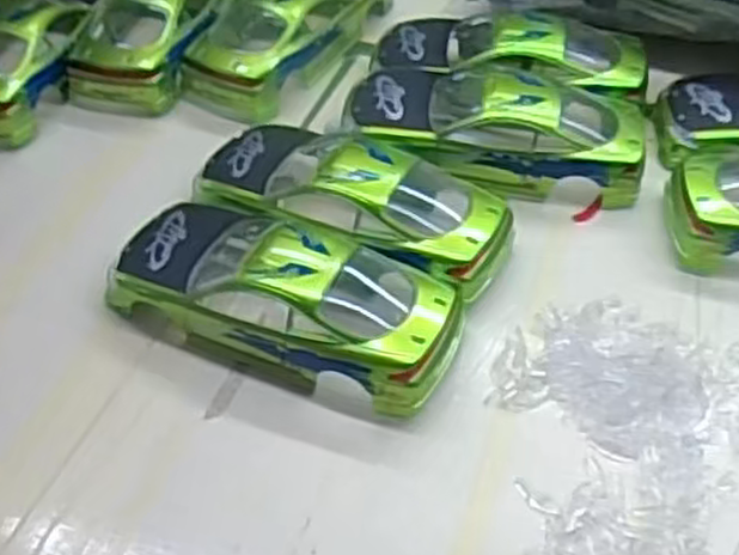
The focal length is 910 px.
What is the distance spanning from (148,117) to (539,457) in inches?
9.53

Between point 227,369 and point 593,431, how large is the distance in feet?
0.422

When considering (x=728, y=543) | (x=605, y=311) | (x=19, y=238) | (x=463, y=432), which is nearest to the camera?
(x=728, y=543)

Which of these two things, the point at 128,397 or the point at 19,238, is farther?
the point at 19,238

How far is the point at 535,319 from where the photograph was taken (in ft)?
1.108

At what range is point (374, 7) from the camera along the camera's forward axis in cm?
47.7

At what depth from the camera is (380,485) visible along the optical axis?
293mm

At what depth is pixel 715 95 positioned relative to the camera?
0.395 m

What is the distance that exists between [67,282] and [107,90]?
0.108 metres

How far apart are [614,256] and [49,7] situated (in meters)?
0.290

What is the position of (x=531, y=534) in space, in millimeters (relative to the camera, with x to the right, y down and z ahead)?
(50, 79, 280)

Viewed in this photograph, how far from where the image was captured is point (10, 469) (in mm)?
296

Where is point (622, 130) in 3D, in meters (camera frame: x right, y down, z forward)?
(0.107, -0.062, 0.378)

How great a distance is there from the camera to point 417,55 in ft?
1.383

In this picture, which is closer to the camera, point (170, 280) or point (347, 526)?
point (347, 526)

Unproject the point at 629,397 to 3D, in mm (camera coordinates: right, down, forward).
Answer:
(89, 41, 309)

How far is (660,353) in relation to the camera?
1.058ft

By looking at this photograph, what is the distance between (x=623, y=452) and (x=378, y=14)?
28.2 cm

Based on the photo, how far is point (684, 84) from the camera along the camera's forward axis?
409 millimetres

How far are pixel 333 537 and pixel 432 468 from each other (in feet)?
0.132

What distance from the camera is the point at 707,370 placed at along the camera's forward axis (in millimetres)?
319

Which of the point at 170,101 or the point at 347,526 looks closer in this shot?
the point at 347,526

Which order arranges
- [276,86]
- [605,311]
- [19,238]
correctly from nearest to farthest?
[605,311], [19,238], [276,86]
